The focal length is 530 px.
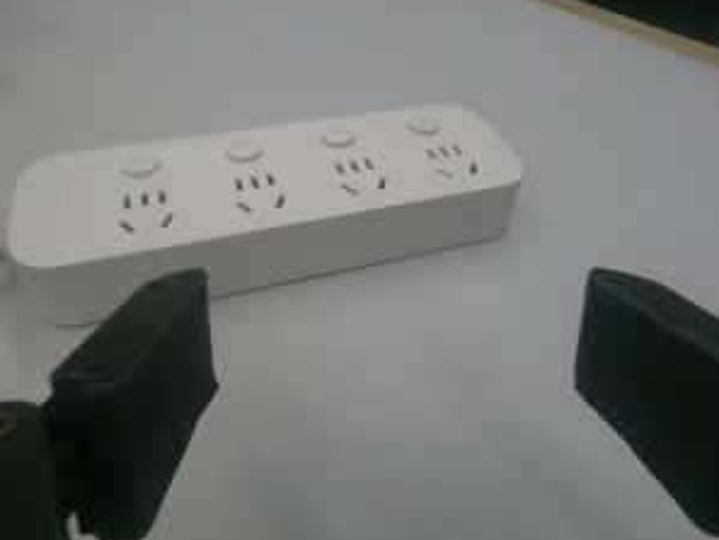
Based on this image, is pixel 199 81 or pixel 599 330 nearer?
pixel 599 330

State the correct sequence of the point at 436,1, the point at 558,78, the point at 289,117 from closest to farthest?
the point at 289,117, the point at 558,78, the point at 436,1

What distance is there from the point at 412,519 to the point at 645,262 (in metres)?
0.163

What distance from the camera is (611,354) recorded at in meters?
0.089

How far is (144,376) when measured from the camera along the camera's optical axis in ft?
0.226

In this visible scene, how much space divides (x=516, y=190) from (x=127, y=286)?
0.160 metres

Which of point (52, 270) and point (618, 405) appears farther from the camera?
point (52, 270)

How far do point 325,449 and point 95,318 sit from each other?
0.318ft

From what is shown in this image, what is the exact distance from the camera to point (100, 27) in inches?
14.39

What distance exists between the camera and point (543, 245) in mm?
245

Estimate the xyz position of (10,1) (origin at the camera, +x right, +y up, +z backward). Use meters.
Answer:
(-0.265, 0.204, -0.383)

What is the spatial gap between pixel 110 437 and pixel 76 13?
42.1 cm

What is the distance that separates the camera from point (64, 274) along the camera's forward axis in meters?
0.172

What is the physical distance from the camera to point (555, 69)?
14.99 inches

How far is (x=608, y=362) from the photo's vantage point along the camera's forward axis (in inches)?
3.54

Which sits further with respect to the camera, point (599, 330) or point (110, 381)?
point (599, 330)

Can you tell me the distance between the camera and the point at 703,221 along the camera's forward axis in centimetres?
27.0

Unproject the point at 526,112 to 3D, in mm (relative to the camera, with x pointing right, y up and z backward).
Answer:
(104, 98, -332)

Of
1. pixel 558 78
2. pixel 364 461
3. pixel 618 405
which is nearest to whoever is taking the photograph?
pixel 618 405

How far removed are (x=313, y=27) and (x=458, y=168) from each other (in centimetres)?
23.3

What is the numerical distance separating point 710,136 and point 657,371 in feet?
1.049

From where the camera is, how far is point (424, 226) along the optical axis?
0.718 ft

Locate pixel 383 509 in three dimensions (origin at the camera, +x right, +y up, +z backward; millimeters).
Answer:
(7, -71, -156)
